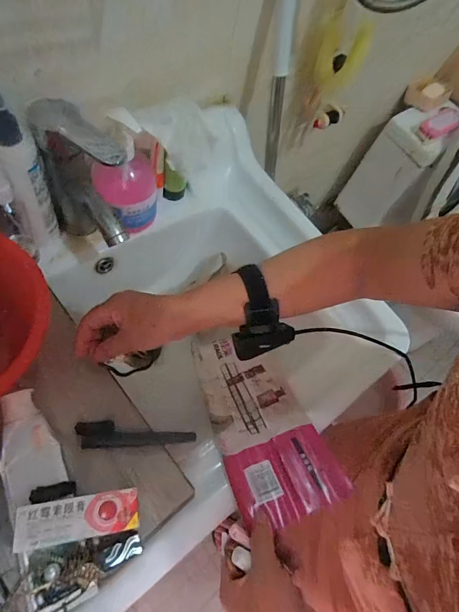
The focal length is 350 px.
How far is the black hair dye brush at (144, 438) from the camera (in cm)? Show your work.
Edges: (78, 436), (194, 432)
Real span parallel to the image plane ≈ 12.5 cm
Span in pixels = √((194 - 78)² + (436 - 432)²) = 116 px
Distance from the camera = focal length · real span / span in pixels = 350 · 12.5 / 116 = 37.7 cm
